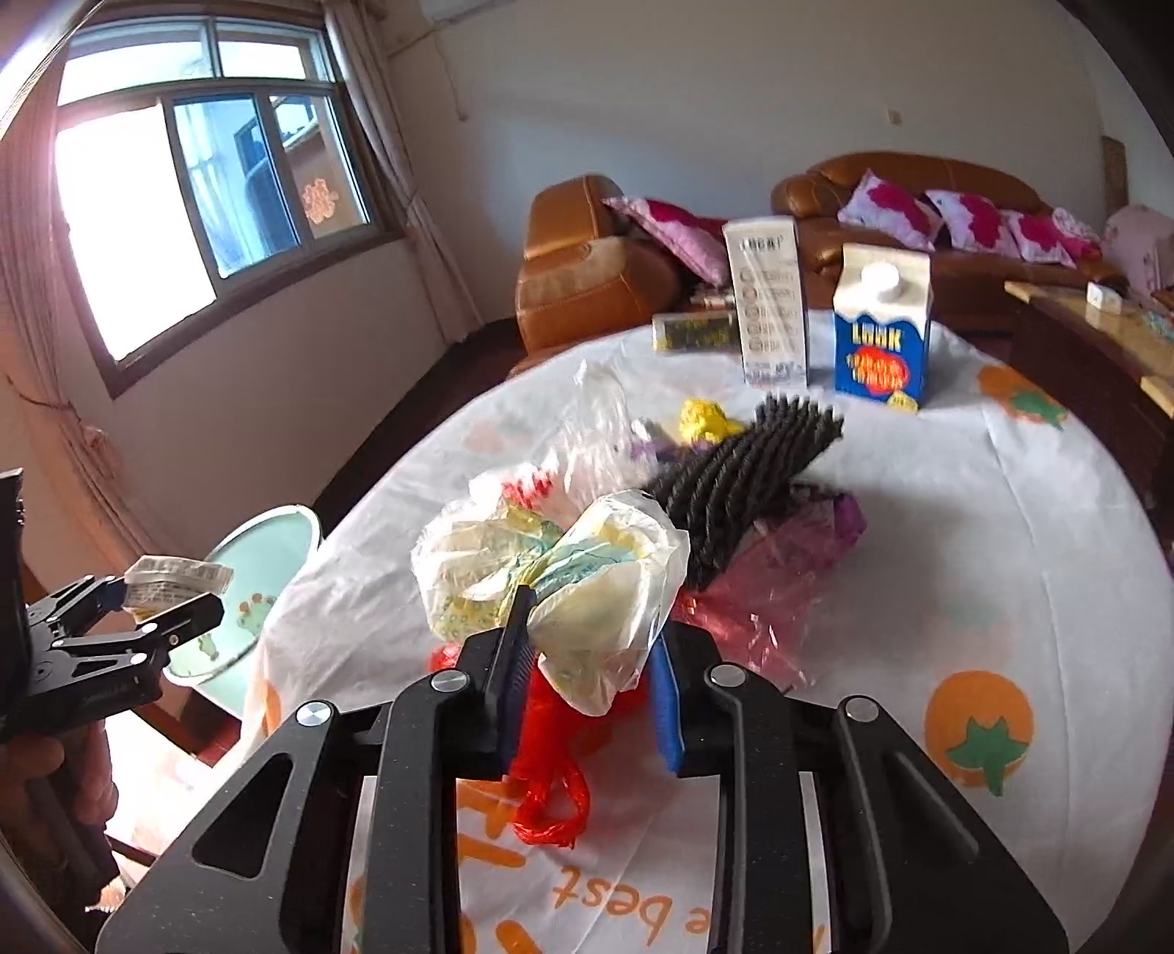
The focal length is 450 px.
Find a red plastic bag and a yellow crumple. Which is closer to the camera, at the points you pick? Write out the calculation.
Red plastic bag: at (551, 778), depth: about 13.9 cm
Yellow crumple: at (705, 417), depth: about 29.0 cm
Comparison: 13.9 < 29.0
Closer to the camera: red plastic bag
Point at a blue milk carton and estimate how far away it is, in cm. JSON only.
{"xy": [881, 329], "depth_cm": 25.5}
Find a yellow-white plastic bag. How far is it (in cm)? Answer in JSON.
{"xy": [588, 580], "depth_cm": 11.6}
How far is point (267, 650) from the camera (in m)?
0.208
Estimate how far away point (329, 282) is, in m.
1.620
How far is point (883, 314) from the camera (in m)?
0.248
